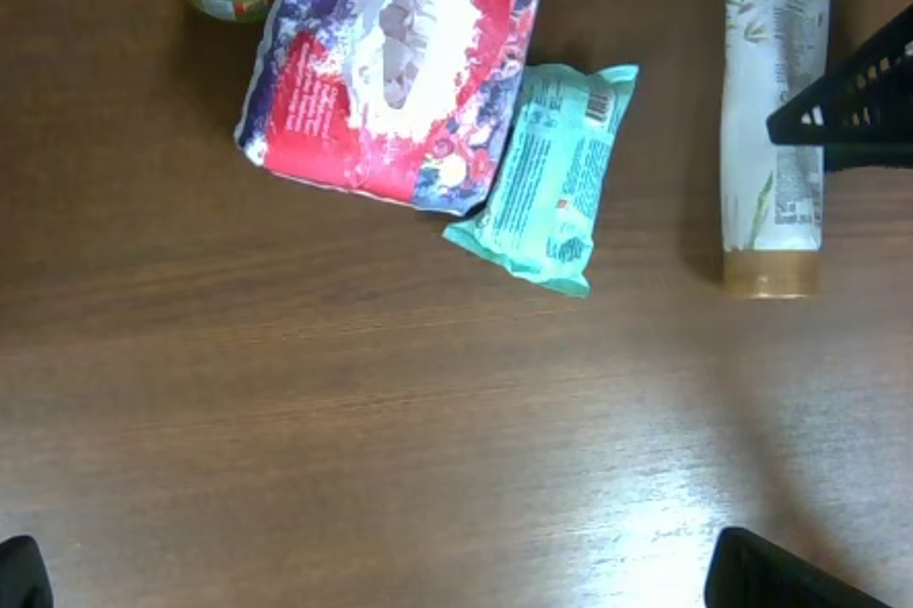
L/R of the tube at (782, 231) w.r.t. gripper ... right
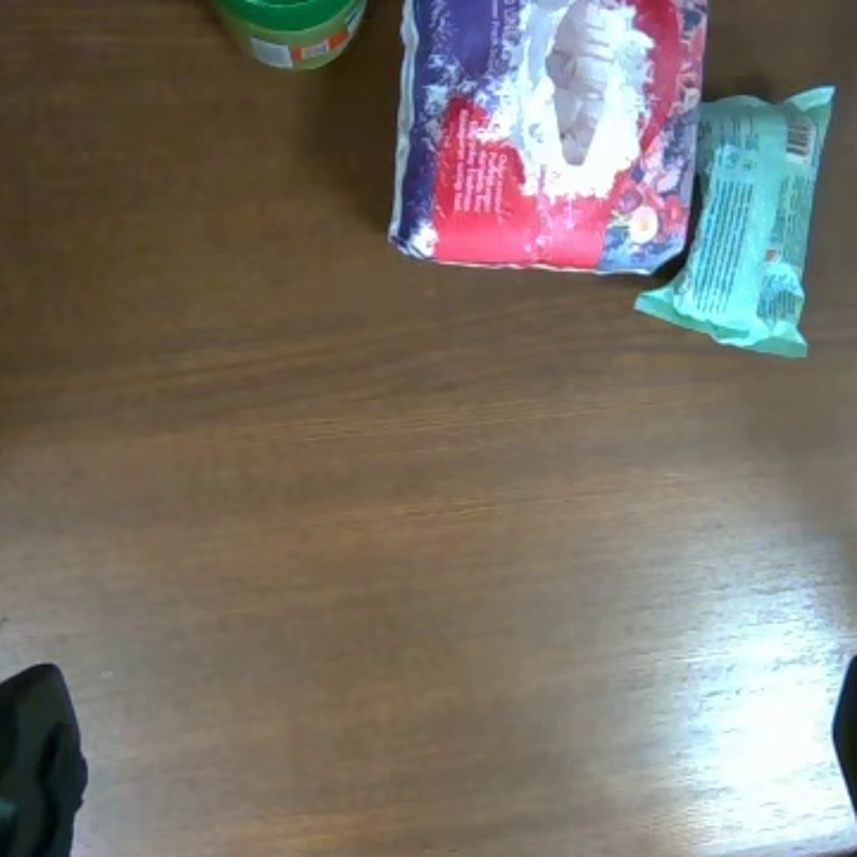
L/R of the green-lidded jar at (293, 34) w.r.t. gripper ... left
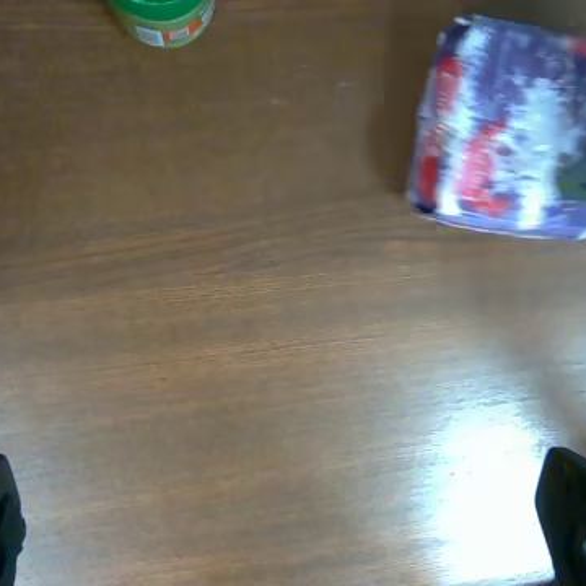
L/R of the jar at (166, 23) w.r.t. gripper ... left
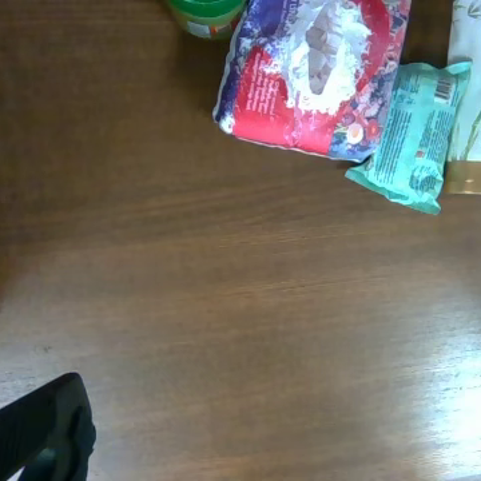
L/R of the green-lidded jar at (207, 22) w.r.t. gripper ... left
